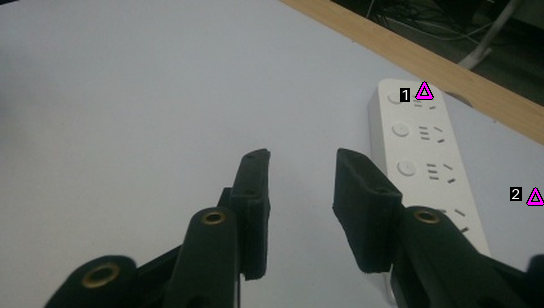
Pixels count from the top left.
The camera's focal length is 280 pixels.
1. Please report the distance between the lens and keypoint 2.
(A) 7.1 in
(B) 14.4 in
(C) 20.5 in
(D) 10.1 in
D
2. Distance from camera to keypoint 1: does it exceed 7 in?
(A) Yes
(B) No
A
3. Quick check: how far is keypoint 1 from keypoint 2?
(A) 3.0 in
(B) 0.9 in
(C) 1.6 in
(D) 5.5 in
D
